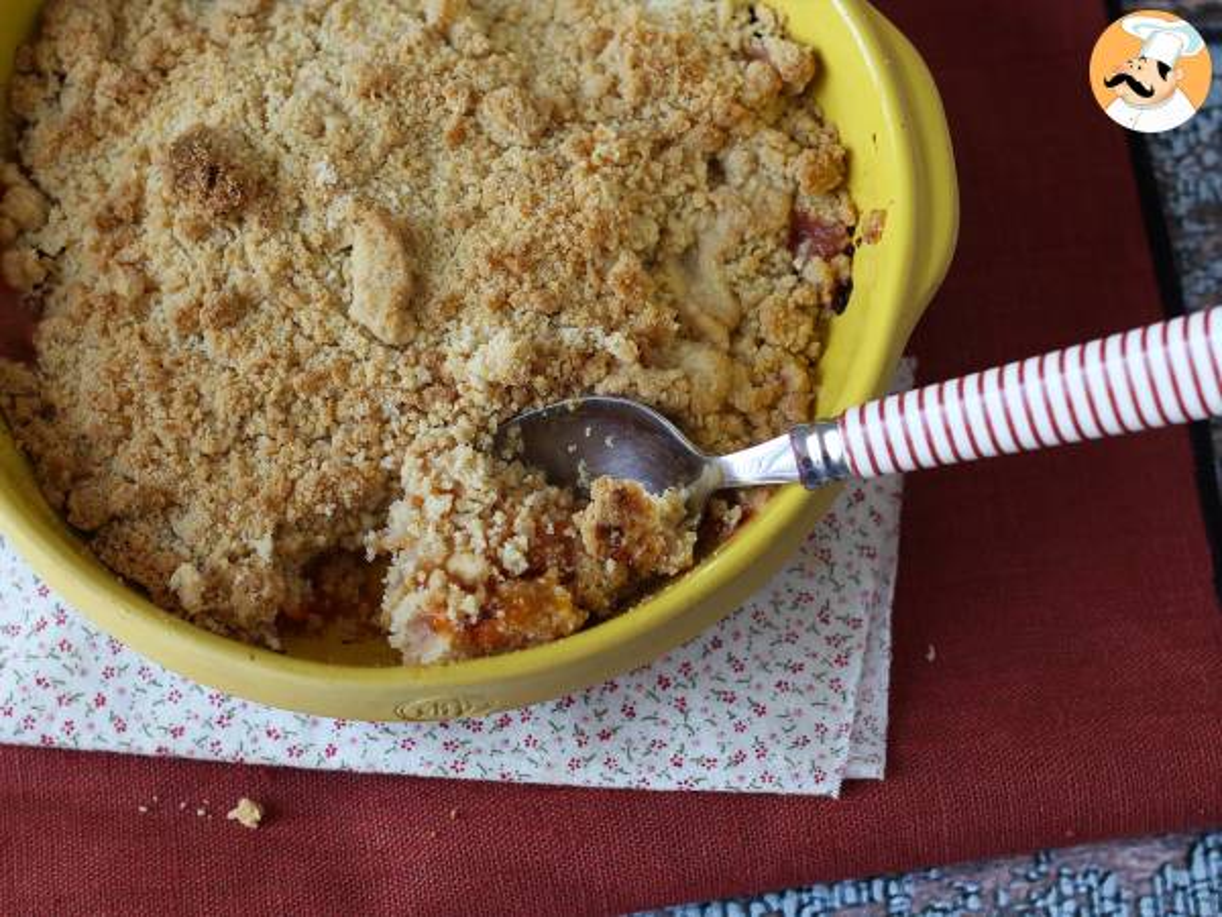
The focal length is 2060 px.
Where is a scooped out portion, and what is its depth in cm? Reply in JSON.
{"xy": [516, 555], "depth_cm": 51.1}
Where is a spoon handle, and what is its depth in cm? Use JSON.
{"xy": [1027, 404], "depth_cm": 47.6}
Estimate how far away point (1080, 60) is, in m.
0.658
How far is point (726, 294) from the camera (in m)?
0.546
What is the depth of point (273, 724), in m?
0.582
